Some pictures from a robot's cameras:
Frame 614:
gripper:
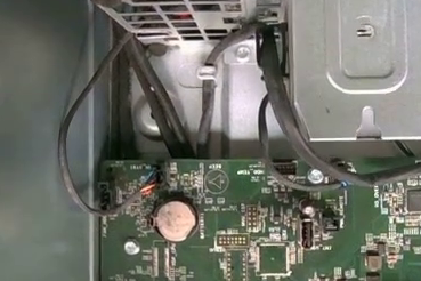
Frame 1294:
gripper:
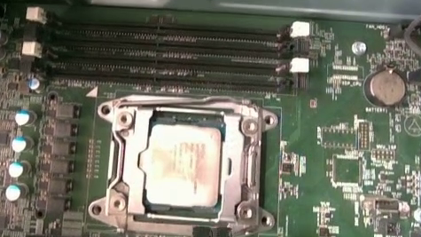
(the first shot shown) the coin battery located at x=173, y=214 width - 2.2 cm
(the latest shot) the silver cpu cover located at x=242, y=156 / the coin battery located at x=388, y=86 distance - 9.3 cm
